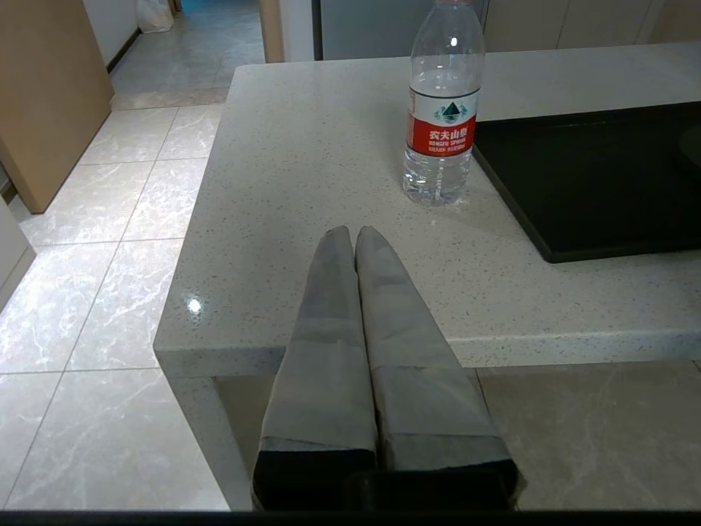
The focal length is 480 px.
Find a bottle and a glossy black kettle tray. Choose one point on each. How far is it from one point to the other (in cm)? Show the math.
Bottle: pixel (445, 75), depth ≈ 42.6 cm
Glossy black kettle tray: pixel (604, 196), depth ≈ 50.5 cm
Gap in the image plane ≈ 21.7 cm
Depth gap = 50.5 - 42.6 = 7.9 cm
Total distance = sqrt(gap in the image plane^2 + depth gap^2) = sqrt(21.7^2 + 7.9^2) = 23.1 cm
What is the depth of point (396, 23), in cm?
174.2
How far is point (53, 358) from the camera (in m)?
1.476
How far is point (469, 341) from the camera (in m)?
0.384
